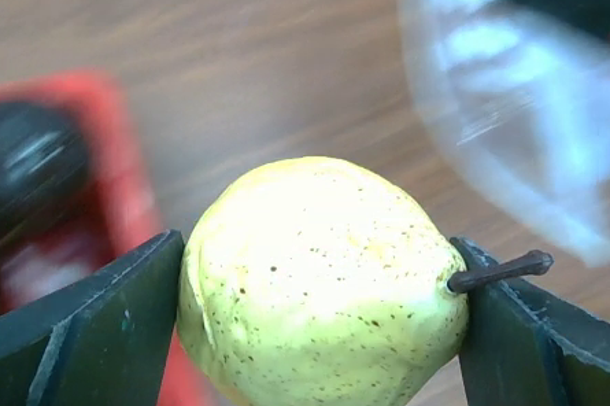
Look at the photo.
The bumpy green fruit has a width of six centimetres.
